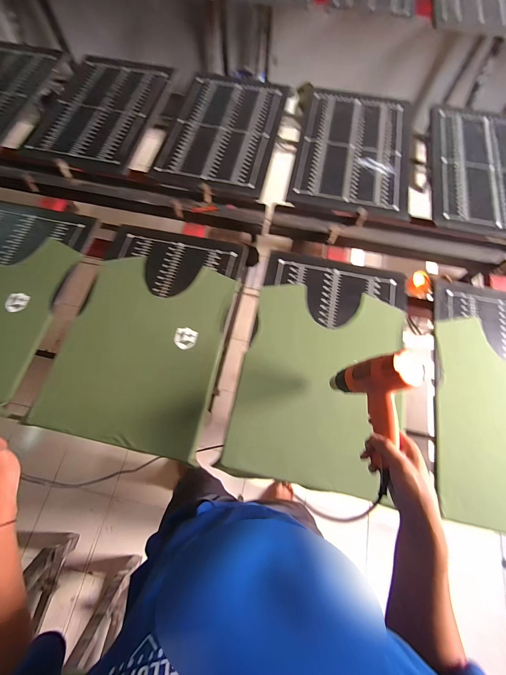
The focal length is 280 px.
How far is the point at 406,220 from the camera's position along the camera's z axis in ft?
2.913

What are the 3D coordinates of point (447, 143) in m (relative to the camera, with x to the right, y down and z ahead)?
(0.732, -0.727, 1.042)

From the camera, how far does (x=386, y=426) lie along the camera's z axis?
44.9 cm

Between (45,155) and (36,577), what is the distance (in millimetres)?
1602

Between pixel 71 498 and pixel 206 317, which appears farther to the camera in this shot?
pixel 71 498

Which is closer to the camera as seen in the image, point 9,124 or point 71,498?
point 9,124

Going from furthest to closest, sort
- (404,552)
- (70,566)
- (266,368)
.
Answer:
(70,566) → (266,368) → (404,552)

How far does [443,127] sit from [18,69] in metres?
1.746

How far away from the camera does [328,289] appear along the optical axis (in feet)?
2.587

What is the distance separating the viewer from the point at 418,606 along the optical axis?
1.192 feet

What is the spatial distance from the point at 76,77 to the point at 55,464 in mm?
1850

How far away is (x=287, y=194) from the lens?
925 millimetres

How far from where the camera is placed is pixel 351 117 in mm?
1071

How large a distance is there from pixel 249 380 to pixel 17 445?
4.524 feet

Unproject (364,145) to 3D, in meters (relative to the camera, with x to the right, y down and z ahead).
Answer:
(0.418, -0.711, 1.033)

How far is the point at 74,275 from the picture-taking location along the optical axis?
0.794 m

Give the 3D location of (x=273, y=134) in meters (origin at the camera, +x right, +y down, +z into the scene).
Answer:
(0.079, -0.759, 1.037)

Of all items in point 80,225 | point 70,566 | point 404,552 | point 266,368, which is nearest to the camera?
point 404,552

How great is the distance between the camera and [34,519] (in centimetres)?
134.1

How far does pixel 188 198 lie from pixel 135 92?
633 millimetres

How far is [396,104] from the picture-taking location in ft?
3.599

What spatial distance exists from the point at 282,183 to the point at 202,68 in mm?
1990

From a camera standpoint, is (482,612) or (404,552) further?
(482,612)
